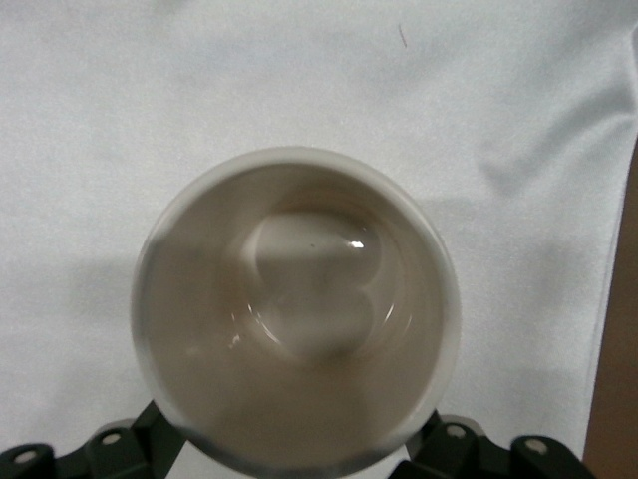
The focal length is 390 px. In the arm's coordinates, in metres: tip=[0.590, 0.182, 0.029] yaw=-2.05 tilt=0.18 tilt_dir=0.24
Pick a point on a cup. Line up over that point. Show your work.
Cup: pixel (295, 311)
Spot straight below the gripper: (295, 381)
Offset right in the image ≈ -0.003 m
Offset up in the image ≈ 0.027 m
Image right, in the arm's axes = (cos(yaw), sin(yaw)) = (cos(-2.05), sin(-2.05)) = (-0.461, -0.887)
Image up, in the arm's axes = (-sin(yaw), cos(yaw)) = (0.887, -0.461)
Move = offset right × image right + offset up × image up = -0.003 × (-0.461, -0.887) + 0.027 × (0.887, -0.461) = (0.025, -0.010) m
Target = tip + move = (0.590, 0.182) + (0.025, -0.010) = (0.615, 0.172) m
Length of the move = √(0.025² + (-0.010)²) = 0.027 m
Lined up before the move (within 0.02 m)? 0.027 ≥ 0.02, so no
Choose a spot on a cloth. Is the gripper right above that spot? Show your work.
Cloth: pixel (492, 107)
Spot straight below the gripper: (295, 381)
Offset right in the image ≈ 0.091 m
Offset up in the image ≈ 0.120 m
Image right, in the arm's axes = (cos(yaw), sin(yaw)) = (cos(-2.05), sin(-2.05)) = (-0.461, -0.887)
Image up, in the arm's axes = (-sin(yaw), cos(yaw)) = (0.887, -0.461)
Move = offset right × image right + offset up × image up = 0.091 × (-0.461, -0.887) + 0.120 × (0.887, -0.461) = (0.064, -0.136) m
Target = tip + move = (0.590, 0.182) + (0.064, -0.136) = (0.654, 0.046) m
Length of the move = √(0.064² + (-0.136)²) = 0.150 m
Lined up (within 0.02 m)? 0.150 ≥ 0.02, so no
